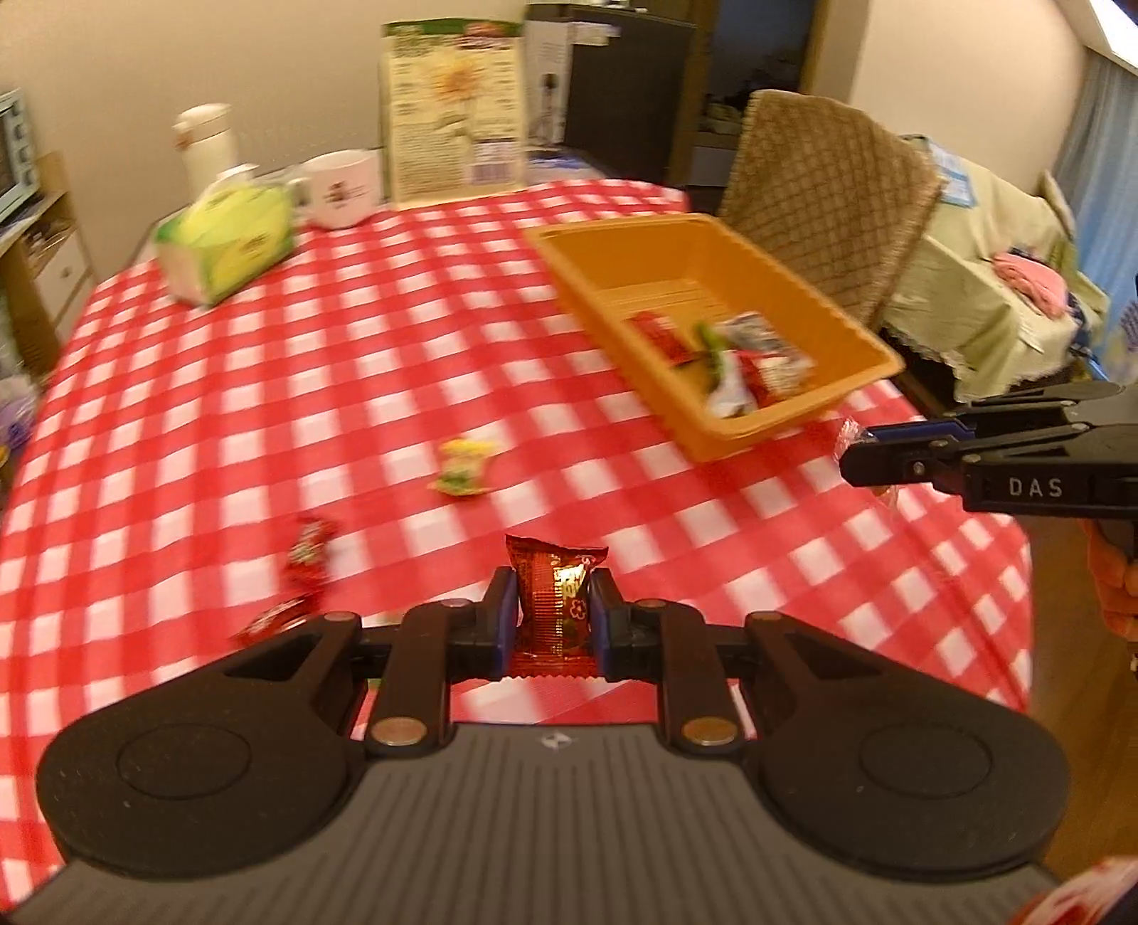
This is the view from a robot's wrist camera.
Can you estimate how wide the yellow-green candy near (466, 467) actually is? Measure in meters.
0.029m
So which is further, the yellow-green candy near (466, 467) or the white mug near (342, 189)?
the white mug
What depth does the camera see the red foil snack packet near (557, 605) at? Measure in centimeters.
14.3cm
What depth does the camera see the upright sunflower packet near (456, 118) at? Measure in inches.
23.4in
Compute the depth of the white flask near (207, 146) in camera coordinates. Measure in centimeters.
45.0cm
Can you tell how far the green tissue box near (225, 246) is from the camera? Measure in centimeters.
42.6cm
